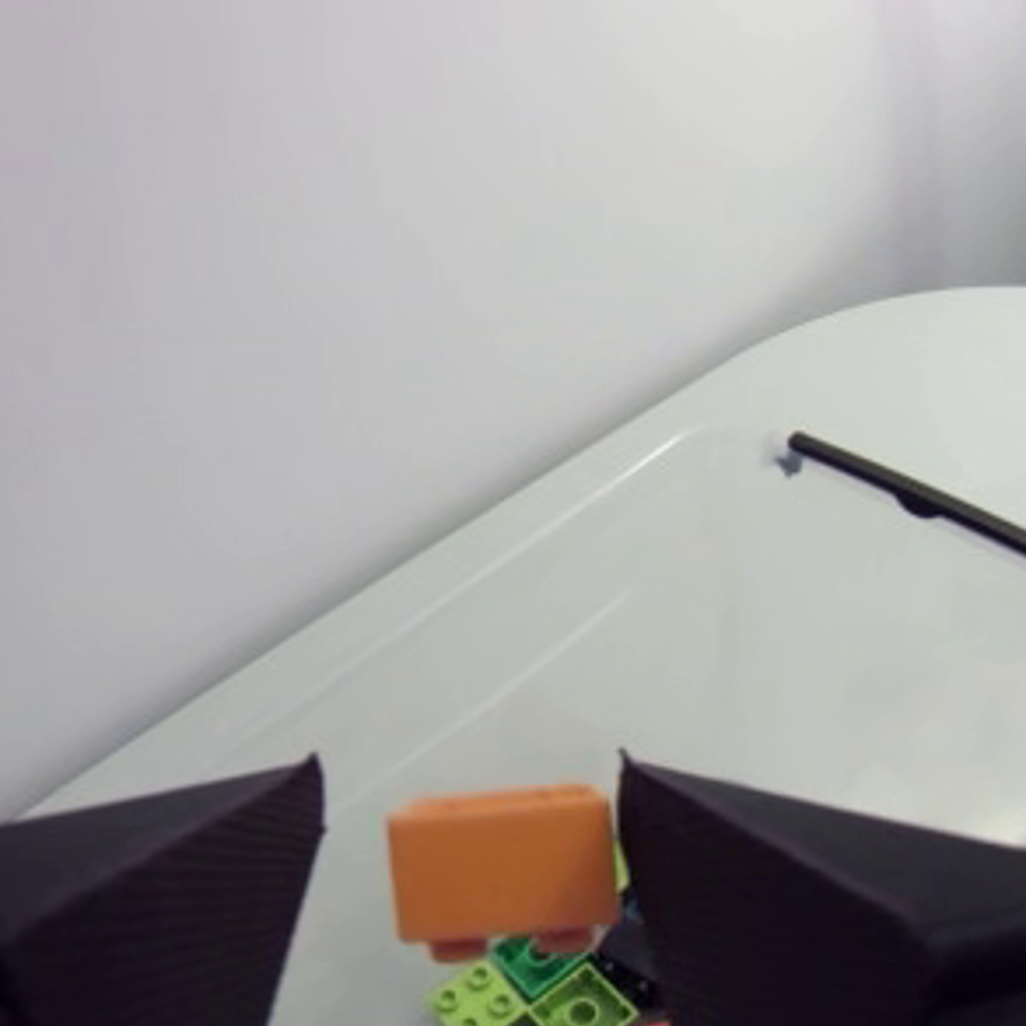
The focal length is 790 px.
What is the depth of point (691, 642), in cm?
30.3
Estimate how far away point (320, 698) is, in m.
0.222
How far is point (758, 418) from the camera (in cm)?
58.3
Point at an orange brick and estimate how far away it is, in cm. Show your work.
Position in the image: (502, 870)
Opposite edges: (388, 882), (619, 863)
Size in the image = √((619 - 388)² + (882 - 863)²) = 232 px
True size ≈ 3.0 cm
Depth = focal length · true size / size in the image = 790 · 3.0 / 232 = 10.2 cm
